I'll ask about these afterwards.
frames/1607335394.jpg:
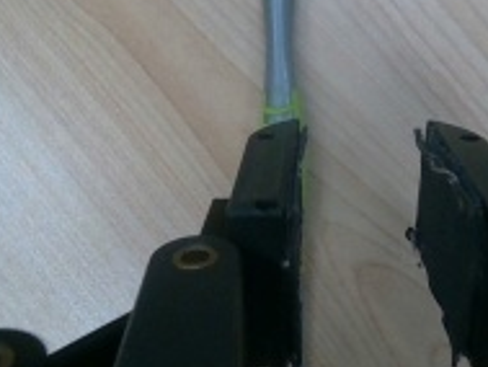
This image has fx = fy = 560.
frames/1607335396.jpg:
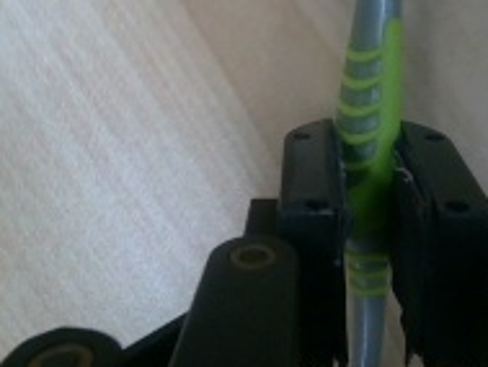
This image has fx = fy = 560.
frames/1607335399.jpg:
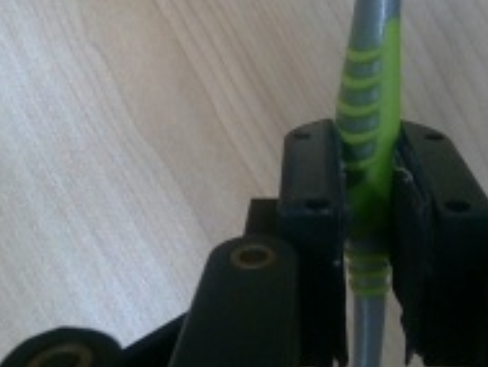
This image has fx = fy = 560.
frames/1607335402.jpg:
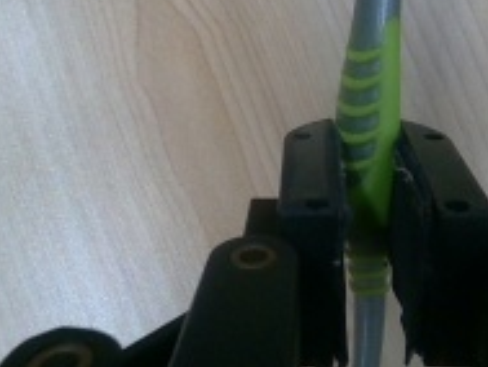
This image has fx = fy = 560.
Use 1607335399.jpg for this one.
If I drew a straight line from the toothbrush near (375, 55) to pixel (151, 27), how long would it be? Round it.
0.10 m or so.
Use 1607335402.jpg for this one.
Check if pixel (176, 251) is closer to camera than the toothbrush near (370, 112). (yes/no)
No.
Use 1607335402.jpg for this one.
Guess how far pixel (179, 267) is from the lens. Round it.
Around 0.18 m.
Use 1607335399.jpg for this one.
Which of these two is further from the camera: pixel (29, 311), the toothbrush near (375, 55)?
That would be pixel (29, 311).
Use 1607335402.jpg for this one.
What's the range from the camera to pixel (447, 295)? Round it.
That's 0.07 m.
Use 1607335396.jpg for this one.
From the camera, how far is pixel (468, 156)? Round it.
It's about 0.12 m away.
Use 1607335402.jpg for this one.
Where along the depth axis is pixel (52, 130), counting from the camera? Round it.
Roughly 0.18 m.
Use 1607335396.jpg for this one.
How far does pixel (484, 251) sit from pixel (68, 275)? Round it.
~0.09 m
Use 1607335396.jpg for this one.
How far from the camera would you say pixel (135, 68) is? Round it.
Close to 0.12 m.
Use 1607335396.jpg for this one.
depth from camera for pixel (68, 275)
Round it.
0.13 m, roughly.
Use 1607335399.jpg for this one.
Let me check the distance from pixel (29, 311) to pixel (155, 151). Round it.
Just about 0.06 m.
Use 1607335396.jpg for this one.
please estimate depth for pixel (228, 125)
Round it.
0.12 m, roughly.
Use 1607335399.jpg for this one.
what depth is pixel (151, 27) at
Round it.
Roughly 0.17 m from the viewpoint.
